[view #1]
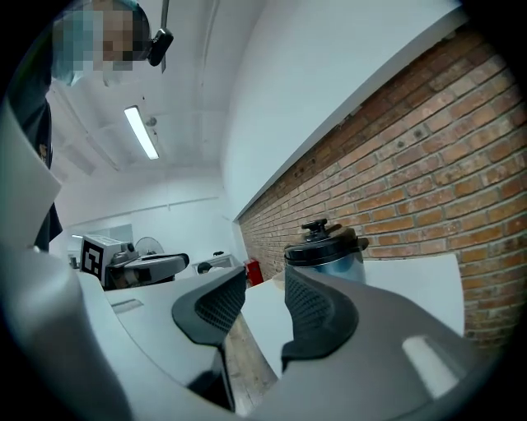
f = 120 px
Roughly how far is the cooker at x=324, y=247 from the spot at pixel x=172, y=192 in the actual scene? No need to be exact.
Approximately 340cm.
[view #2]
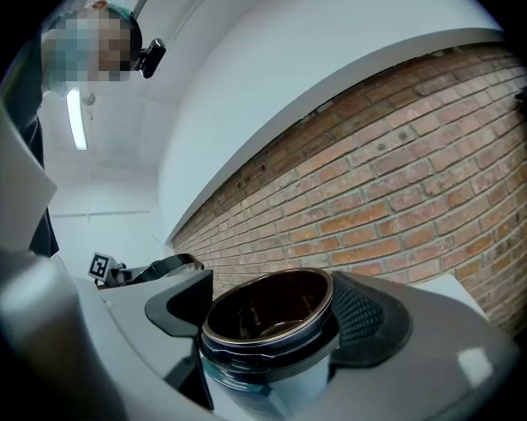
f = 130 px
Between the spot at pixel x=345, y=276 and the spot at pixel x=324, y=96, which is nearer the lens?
The spot at pixel x=345, y=276 is closest.
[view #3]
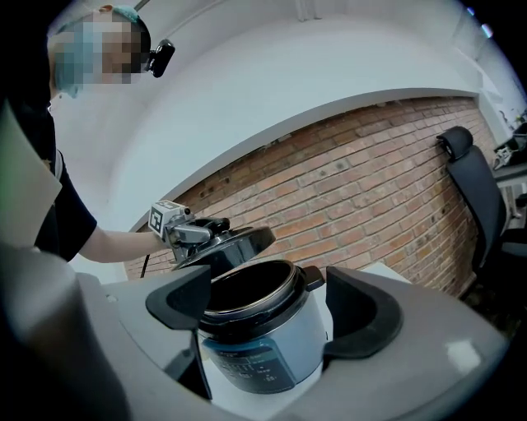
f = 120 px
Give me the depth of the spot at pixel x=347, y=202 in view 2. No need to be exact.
Around 38cm.
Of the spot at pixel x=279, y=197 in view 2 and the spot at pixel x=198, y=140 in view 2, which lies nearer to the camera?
It's the spot at pixel x=279, y=197 in view 2.
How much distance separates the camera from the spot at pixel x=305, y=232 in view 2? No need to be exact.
48cm from the camera.
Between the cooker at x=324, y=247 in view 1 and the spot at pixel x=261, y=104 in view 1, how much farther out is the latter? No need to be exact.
About 57cm further away.
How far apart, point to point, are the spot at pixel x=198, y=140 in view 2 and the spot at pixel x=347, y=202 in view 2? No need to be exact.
Close to 94cm.
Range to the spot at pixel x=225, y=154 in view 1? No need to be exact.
Roughly 240cm from the viewpoint.
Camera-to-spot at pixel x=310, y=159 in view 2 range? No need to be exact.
45cm or so.
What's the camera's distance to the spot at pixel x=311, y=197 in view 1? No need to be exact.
That's 80cm.
